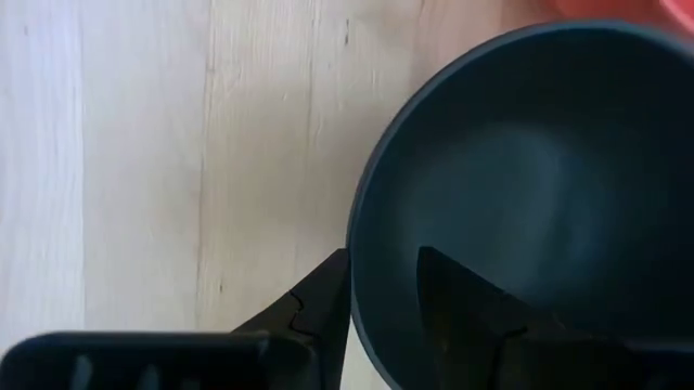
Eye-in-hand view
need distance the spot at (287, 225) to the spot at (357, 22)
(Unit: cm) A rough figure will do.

About 10 cm.

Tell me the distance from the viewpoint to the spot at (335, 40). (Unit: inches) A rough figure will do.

About 6 in.

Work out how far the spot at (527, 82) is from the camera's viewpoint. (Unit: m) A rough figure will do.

About 0.12 m.

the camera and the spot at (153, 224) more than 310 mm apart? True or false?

False.

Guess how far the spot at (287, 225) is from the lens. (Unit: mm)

About 174 mm.

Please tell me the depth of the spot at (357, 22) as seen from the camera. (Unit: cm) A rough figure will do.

About 17 cm.

